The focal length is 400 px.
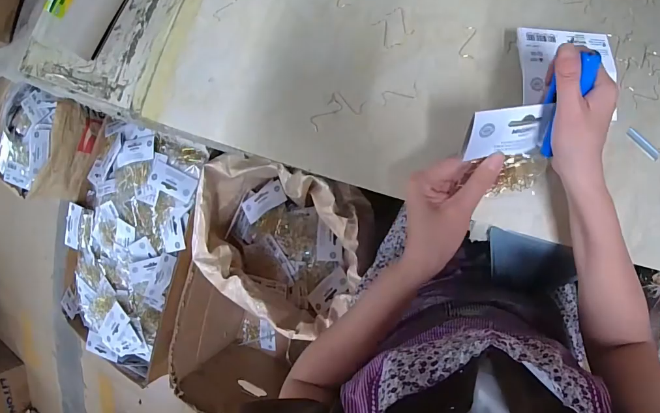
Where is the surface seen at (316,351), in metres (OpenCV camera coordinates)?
(-0.019, 0.145, 0.385)

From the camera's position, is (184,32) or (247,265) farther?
(247,265)

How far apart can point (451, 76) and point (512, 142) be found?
124 mm

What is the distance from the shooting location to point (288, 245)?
31.57 inches

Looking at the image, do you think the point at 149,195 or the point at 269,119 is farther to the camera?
the point at 149,195

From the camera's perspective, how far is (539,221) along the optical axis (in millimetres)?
363

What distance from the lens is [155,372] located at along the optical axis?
806 millimetres

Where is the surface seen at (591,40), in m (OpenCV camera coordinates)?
(0.259, -0.170, 0.316)

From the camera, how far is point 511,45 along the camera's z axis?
368mm

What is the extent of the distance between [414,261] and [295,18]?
300 millimetres

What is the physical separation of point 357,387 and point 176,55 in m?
0.436

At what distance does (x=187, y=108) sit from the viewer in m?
0.462

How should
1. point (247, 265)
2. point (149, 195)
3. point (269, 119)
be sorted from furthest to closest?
1. point (247, 265)
2. point (149, 195)
3. point (269, 119)

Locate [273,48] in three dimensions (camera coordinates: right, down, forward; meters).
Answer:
(-0.072, -0.177, 0.432)

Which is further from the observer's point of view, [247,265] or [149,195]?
[247,265]

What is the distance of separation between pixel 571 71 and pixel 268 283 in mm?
695

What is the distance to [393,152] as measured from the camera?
0.402 m

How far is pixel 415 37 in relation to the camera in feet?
1.294

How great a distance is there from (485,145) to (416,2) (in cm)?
20.7

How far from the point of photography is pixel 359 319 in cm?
36.8

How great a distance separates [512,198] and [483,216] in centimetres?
3.5

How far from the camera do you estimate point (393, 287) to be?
13.70 inches

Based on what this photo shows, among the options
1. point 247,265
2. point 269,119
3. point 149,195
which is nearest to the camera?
point 269,119
